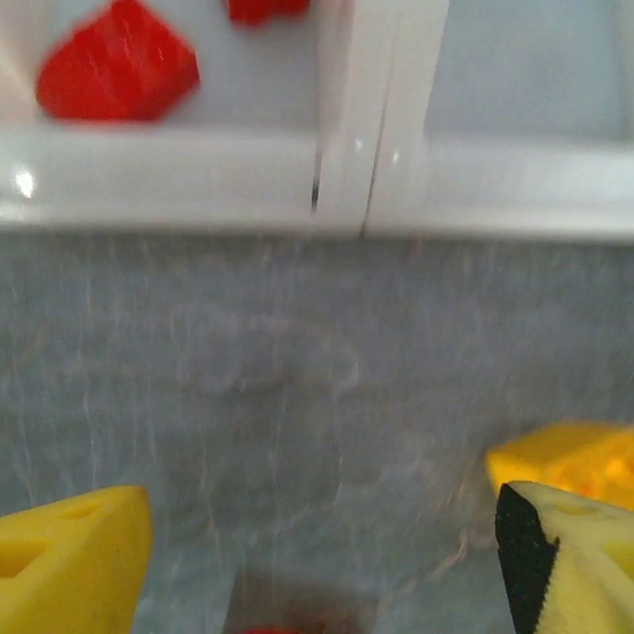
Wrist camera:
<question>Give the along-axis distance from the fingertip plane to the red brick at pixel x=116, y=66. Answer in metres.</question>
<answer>About 0.113 m.</answer>
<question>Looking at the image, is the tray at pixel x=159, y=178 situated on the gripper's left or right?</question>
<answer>That's left.</answer>
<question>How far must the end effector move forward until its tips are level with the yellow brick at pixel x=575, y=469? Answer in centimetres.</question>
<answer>4.2 cm or so.</answer>
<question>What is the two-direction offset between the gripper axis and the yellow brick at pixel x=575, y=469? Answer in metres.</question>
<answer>Shift 0.071 m to the right and 0.028 m down.</answer>
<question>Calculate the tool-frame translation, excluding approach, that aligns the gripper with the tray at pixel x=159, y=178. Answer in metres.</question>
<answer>The sideways and vertical offset from the gripper's axis to the tray at pixel x=159, y=178 is 0.044 m to the left and 0.044 m up.</answer>
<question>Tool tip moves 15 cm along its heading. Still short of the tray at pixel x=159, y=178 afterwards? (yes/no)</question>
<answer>no</answer>
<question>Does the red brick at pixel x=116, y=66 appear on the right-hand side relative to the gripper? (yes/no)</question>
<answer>no</answer>
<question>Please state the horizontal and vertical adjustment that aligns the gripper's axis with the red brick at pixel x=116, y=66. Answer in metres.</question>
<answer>To line the gripper up with the red brick at pixel x=116, y=66 in its own frame, it should move 0.065 m to the left and 0.073 m up.</answer>
